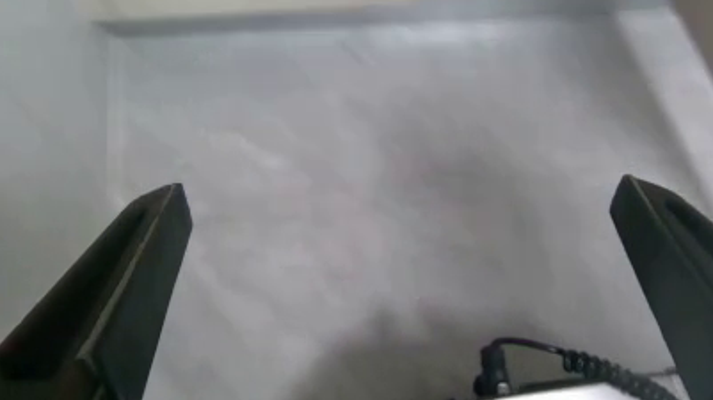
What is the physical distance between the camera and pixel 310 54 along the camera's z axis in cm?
89.4

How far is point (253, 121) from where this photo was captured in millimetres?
846

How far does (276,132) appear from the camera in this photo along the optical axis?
84.5 cm

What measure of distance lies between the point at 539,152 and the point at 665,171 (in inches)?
7.79

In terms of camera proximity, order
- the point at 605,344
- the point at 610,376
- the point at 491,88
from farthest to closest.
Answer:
the point at 491,88 > the point at 605,344 > the point at 610,376

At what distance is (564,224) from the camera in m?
0.84

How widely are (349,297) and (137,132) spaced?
14.62 inches

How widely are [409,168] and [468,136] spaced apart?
4.18 inches

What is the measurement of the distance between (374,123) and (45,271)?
0.48 meters

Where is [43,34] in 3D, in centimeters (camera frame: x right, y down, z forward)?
(-32.2, -17.0, 60.9)

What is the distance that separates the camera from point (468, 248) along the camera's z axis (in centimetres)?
81.5

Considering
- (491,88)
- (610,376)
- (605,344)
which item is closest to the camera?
(610,376)

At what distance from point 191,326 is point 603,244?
582 millimetres

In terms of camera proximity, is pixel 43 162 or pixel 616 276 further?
pixel 616 276

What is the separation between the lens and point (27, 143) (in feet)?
1.82

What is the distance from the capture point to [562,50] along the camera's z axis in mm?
947

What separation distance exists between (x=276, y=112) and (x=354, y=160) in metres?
0.13

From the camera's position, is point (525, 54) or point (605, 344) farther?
point (525, 54)

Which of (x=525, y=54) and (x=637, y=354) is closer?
(x=637, y=354)

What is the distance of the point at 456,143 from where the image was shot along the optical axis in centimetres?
87.0

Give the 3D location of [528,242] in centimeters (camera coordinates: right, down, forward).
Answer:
(24.5, 6.0, 82.5)

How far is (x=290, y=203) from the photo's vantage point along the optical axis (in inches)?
31.97

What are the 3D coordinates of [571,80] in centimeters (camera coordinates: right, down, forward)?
(34.1, -18.9, 92.9)
